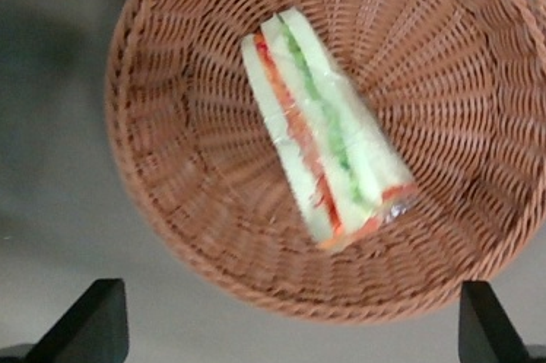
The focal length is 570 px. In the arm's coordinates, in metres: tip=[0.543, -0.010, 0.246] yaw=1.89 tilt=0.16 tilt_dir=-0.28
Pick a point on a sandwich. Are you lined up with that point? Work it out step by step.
Sandwich: at (321, 129)
Spot straight below the gripper: (341, 117)
Offset right in the picture ≈ -0.010 m
Offset up in the picture ≈ -0.005 m
Picture right, in the arm's axes = (cos(yaw), sin(yaw)) = (cos(1.89), sin(1.89)) = (-0.314, 0.949)
Picture up, in the arm's axes = (-sin(yaw), cos(yaw)) = (-0.949, -0.314)
Move = offset right × picture right + offset up × picture up = -0.010 × (-0.314, 0.949) + (-0.005) × (-0.949, -0.314) = (0.008, -0.008) m
Goal = tip + move = (0.543, -0.010) + (0.008, -0.008) = (0.551, -0.018) m
Distance to move = √(0.008² + (-0.008)²) = 0.011 m
Lined up (within 0.02 m)? 0.011 < 0.02, so yes
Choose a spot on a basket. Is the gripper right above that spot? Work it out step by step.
Basket: at (482, 10)
Spot straight below the gripper: (341, 117)
Offset right in the picture ≈ 0.084 m
Offset up in the picture ≈ 0.051 m
Picture right, in the arm's axes = (cos(yaw), sin(yaw)) = (cos(1.89), sin(1.89)) = (-0.314, 0.949)
Picture up, in the arm's axes = (-sin(yaw), cos(yaw)) = (-0.949, -0.314)
Move = offset right × picture right + offset up × picture up = 0.084 × (-0.314, 0.949) + 0.051 × (-0.949, -0.314) = (-0.075, 0.064) m
Goal = tip + move = (0.543, -0.010) + (-0.075, 0.064) = (0.468, 0.054) m
Distance to move = √((-0.075)² + 0.064²) = 0.099 m
Lined up (within 0.02 m)? 0.099 ≥ 0.02, so no
